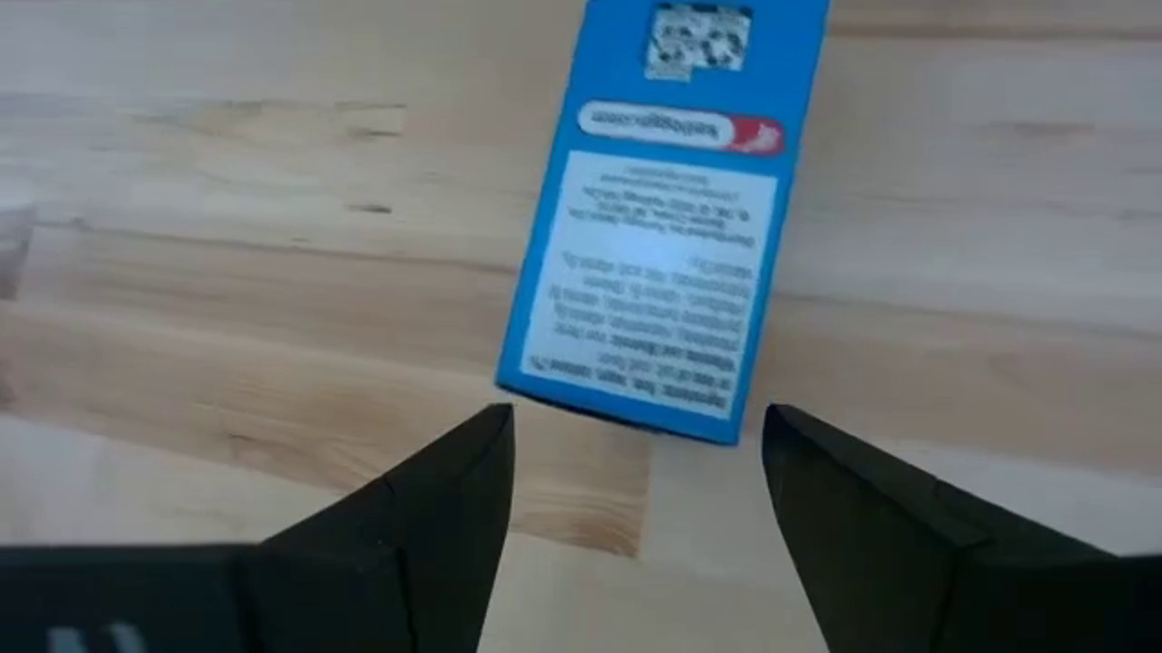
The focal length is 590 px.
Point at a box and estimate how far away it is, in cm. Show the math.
Location: (663, 238)
Opposite edges: (545, 173), (783, 224)
Apparent size = sqrt((783 - 545)**2 + (224 - 173)**2) = 243 px
Real size ~ 4.4 cm
Distance = focal length * real size / apparent size = 590 * 4.4 / 243 = 10.7 cm
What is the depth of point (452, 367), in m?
0.190
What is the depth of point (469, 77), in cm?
20.4
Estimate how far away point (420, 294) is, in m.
0.196
